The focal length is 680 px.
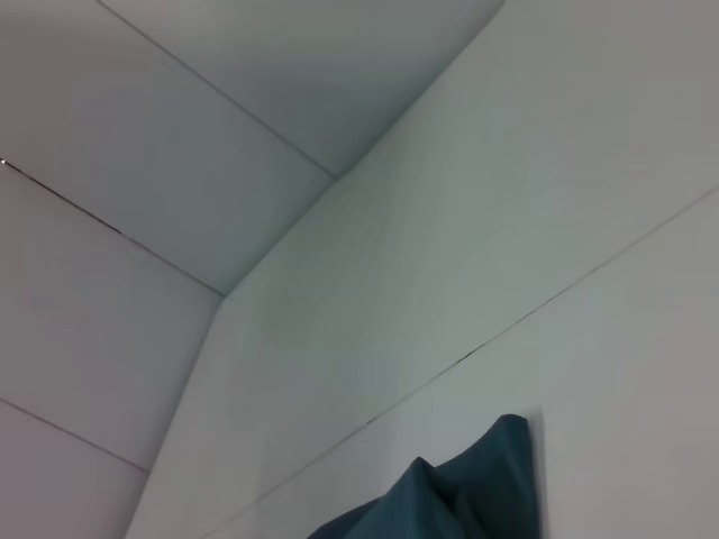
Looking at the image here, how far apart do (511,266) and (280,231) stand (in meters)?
0.720

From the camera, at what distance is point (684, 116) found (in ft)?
1.465

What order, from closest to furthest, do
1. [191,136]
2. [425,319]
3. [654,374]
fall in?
[654,374] → [425,319] → [191,136]

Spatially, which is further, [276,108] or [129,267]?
[129,267]

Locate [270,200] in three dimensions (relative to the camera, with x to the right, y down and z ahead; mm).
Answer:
(-161, -120, 1141)

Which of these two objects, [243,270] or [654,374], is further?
[243,270]

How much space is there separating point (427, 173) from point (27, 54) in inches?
25.17

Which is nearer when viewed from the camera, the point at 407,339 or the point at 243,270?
the point at 407,339

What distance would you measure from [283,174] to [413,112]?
0.821 ft

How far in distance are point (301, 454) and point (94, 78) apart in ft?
2.267

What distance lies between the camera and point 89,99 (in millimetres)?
1042

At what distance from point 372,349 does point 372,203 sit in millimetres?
305

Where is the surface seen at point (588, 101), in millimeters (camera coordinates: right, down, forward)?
(182, -140, 564)

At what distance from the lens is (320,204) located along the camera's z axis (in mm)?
1117

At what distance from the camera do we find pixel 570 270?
451 mm

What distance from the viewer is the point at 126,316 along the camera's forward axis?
115.5 cm

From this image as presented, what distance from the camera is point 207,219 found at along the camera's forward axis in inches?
46.32

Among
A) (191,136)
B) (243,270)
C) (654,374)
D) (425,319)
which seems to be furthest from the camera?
(243,270)

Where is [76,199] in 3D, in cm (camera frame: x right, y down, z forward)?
(-49.2, -12.4, 116.7)

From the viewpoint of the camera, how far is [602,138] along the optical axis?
0.513 meters

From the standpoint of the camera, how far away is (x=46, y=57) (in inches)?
39.55

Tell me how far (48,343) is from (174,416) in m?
0.223

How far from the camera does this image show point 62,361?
1.049m
